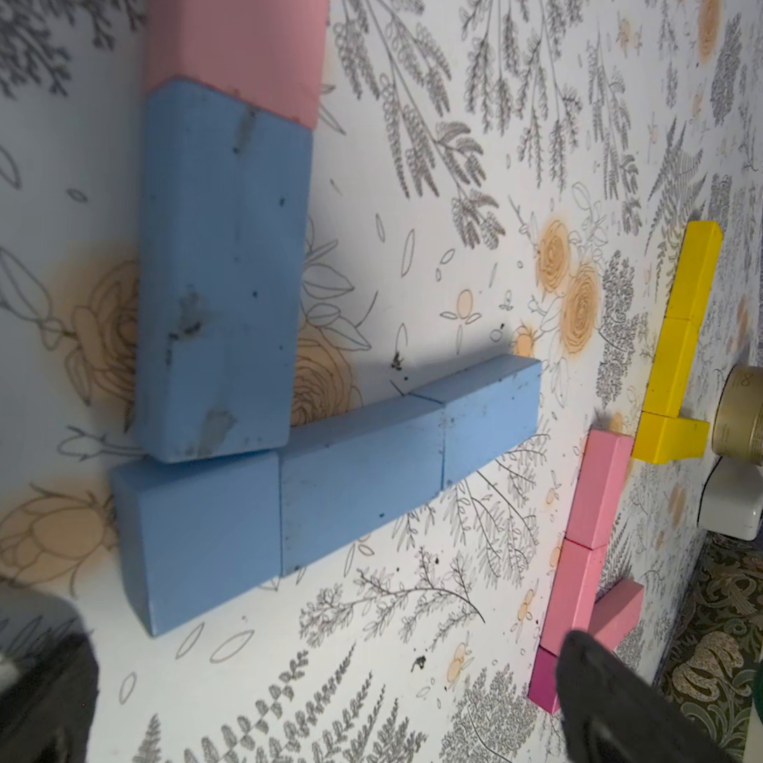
Operator: Which direction and how far sideways to align the fingertips with the light pink block at (605, 463)? A rough figure will do.
Robot: right by 0.15 m
Operator: Give the fingertip-relative position of the light blue block at (226, 156), gripper frame. A rough figure will do.
Robot: left by 0.02 m, up by 0.08 m and forward by 0.03 m
Operator: how far do the fingers have to go forward to get to the light pink block at (605, 463)
A rough figure will do.
Robot: 0.15 m
Operator: lateral delta fingertips to the blue brick at (362, 463)
A rough figure will do.
Robot: right by 0.01 m
Operator: What's the distance from my viewpoint to the blue brick at (362, 463)? A rough figure will do.
Robot: 0.12 m
